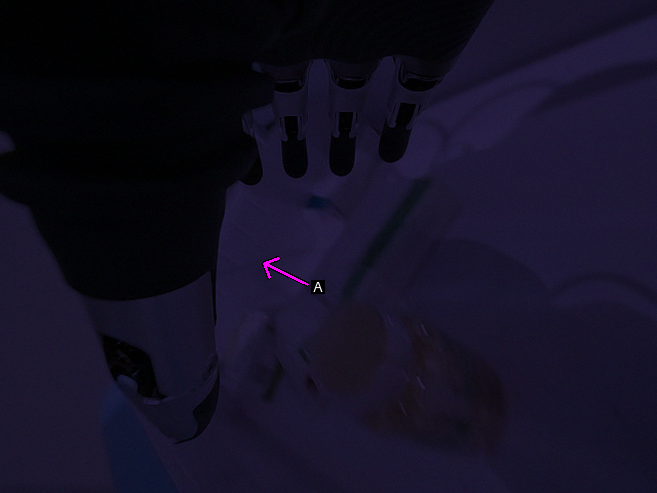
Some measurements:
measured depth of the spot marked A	31.7 cm
